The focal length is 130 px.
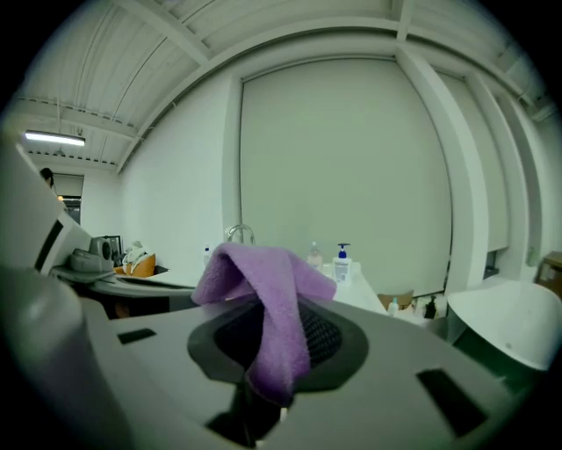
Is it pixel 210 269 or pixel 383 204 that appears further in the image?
pixel 383 204

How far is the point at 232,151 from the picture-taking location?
0.869 meters

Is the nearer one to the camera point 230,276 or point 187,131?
point 230,276

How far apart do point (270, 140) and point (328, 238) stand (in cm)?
79.7

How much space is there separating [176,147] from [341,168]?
4.755ft

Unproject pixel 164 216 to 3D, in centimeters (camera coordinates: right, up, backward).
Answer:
(-109.3, 9.1, -99.3)

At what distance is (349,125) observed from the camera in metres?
0.696

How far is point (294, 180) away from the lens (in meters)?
0.826

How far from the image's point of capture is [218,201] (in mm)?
778

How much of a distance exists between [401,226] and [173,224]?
167.9 centimetres

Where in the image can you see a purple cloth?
[268,300]

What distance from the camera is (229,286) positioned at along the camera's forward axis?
0.114m

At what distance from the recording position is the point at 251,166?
90.8 cm

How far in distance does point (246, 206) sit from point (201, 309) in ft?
3.008

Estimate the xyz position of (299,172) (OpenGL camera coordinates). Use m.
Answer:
(0.114, 0.346, -0.813)

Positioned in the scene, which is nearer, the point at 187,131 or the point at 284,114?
the point at 284,114

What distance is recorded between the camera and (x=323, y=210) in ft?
2.583

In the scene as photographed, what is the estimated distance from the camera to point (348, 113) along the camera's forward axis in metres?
0.689
